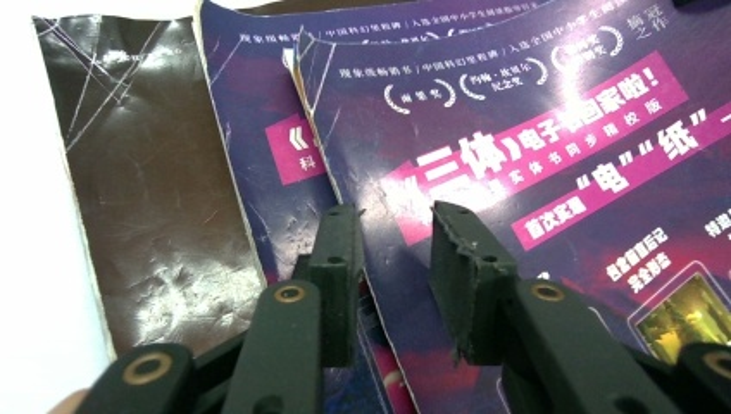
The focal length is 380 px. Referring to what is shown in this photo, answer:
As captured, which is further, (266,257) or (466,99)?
(466,99)

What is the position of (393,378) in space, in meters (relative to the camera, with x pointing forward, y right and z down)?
(0.089, 0.007, 0.041)

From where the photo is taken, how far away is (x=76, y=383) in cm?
10.0

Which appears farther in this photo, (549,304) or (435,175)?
(435,175)

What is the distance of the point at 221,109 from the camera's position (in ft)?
0.43

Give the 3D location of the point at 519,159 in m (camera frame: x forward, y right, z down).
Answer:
(0.128, 0.053, -0.016)

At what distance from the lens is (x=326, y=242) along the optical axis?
80mm

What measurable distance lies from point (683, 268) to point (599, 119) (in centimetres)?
6.4

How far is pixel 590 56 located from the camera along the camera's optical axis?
0.17m

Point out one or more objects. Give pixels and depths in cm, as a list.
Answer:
- top purple book (533, 130): 13.8 cm

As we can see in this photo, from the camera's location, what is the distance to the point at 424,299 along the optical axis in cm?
9.4

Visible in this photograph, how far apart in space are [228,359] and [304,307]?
1.6 centimetres

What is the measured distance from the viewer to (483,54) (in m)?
0.16

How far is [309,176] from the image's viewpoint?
0.11 metres

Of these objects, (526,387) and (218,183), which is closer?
(526,387)

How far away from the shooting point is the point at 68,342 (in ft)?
0.34

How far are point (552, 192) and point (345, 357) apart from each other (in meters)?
0.09

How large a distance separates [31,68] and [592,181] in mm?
212
